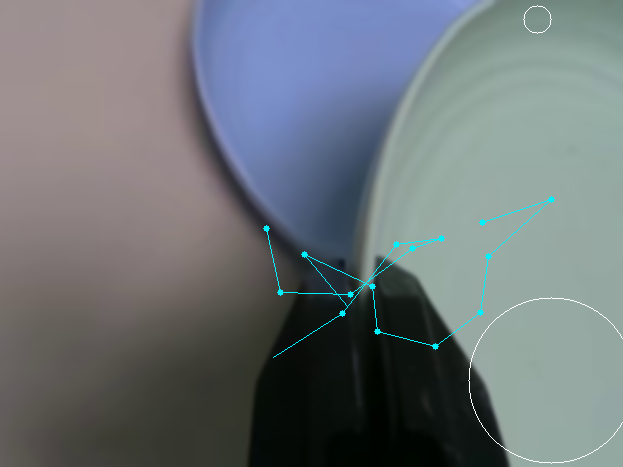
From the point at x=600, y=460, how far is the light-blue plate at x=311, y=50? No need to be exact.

Approximately 0.17 metres.

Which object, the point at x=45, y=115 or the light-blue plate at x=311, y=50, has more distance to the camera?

The light-blue plate at x=311, y=50.

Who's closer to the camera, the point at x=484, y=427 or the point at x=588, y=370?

The point at x=484, y=427.

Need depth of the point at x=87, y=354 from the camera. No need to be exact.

Approximately 0.17 metres.

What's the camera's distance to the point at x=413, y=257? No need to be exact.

Approximately 0.14 metres.

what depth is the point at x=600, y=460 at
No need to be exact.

Approximately 0.15 metres.

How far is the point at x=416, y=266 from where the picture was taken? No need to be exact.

Approximately 0.14 metres.

